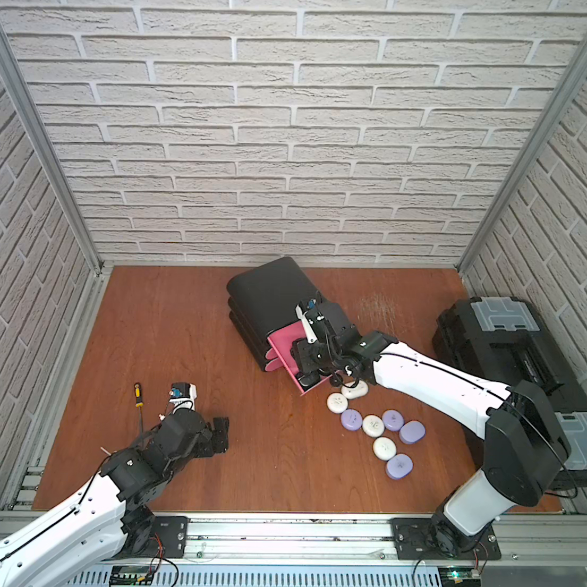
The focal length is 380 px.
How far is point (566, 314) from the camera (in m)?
0.846
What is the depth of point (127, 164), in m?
1.003
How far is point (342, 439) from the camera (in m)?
0.884
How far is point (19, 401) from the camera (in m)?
0.882
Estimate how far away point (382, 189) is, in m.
1.064
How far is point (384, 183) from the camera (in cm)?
104.4
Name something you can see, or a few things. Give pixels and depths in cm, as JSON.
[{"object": "purple earphone case", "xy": [399, 465], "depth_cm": 82.6}, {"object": "white earphone case", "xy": [384, 448], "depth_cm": 85.3}]
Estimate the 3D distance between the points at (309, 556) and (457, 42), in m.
1.073
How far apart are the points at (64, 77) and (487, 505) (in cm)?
112.9
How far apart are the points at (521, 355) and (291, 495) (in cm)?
57.3
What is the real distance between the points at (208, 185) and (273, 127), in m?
0.236
